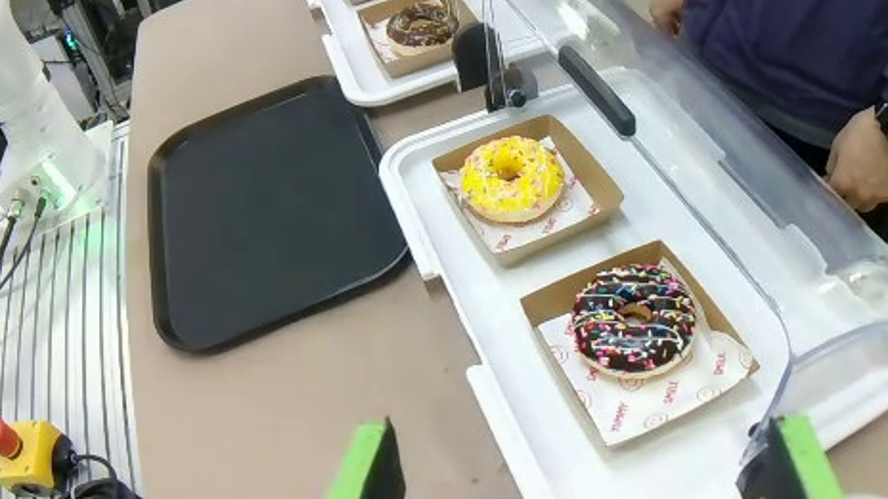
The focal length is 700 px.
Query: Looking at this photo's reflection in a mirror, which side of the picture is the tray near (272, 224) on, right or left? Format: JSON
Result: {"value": "right"}
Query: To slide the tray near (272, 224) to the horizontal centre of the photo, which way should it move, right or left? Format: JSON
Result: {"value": "right"}
